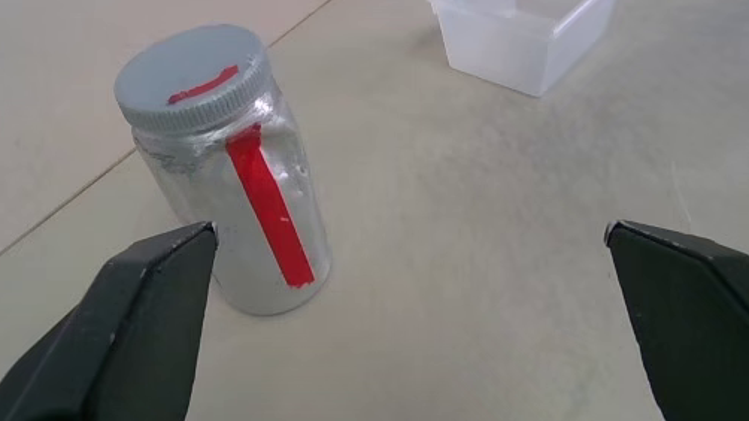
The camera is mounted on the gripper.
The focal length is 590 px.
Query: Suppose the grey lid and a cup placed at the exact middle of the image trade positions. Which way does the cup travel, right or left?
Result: left
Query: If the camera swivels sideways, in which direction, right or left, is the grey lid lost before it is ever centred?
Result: right
